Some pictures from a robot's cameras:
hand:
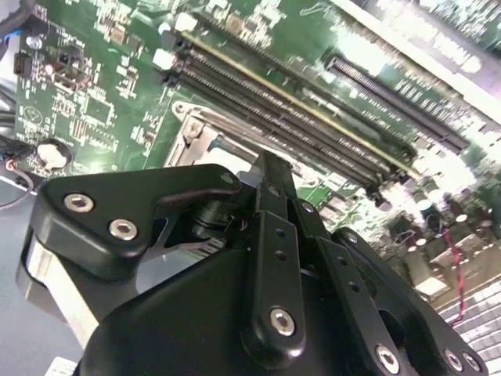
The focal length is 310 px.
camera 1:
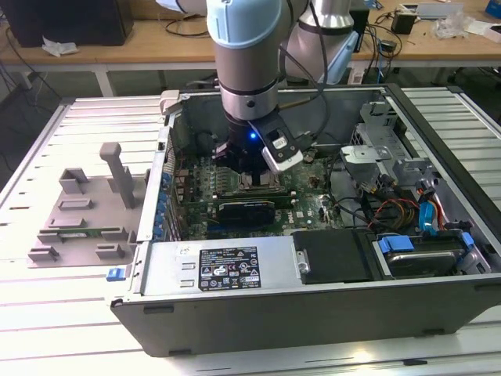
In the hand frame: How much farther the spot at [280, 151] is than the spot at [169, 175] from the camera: 9 centimetres.
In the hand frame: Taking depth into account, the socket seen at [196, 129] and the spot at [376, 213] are 13 centimetres apart.
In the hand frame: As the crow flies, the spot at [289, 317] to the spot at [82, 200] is 6 centimetres.
